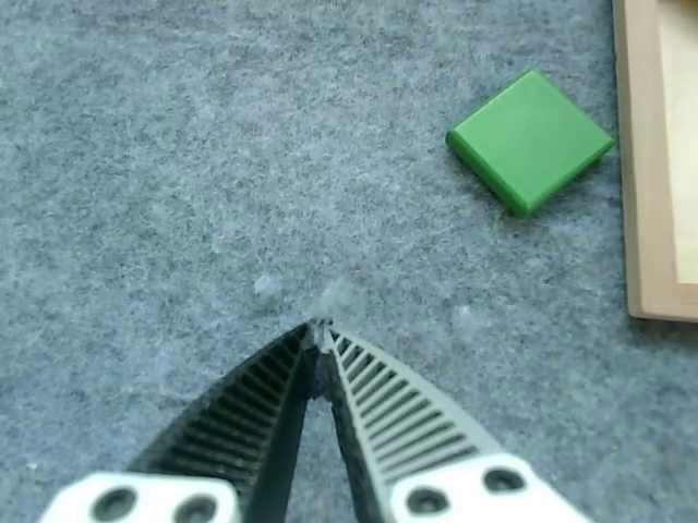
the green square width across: 3.5 centimetres
